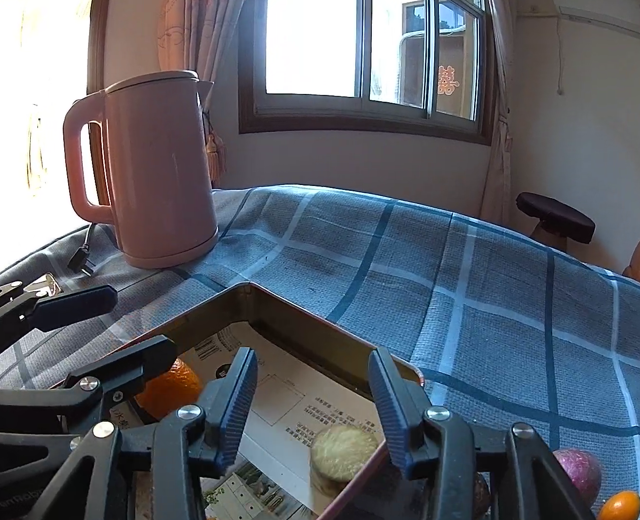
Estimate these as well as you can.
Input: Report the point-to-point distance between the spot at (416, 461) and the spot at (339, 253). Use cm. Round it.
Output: Approximately 27 cm.
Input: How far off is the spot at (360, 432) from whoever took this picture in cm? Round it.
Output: Approximately 13 cm.
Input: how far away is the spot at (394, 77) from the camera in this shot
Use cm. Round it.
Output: Approximately 137 cm.
